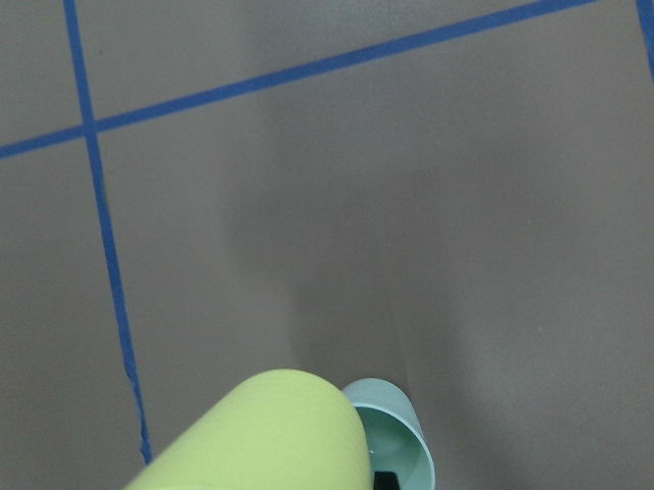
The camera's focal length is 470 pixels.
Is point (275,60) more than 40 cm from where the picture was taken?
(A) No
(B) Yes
(A) No

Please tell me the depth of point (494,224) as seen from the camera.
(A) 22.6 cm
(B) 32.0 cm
(B) 32.0 cm

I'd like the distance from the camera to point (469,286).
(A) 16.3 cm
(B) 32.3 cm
(B) 32.3 cm

